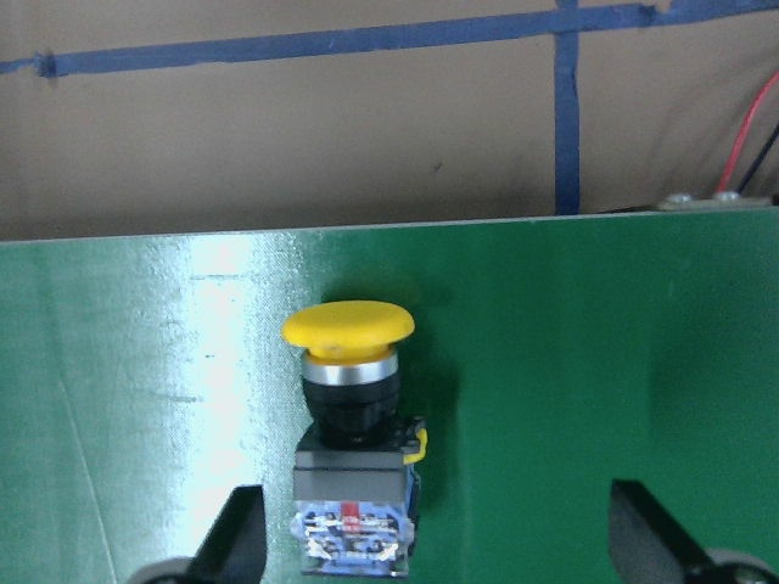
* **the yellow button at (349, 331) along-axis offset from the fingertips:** 0.4 in
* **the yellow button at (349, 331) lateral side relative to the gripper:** Left
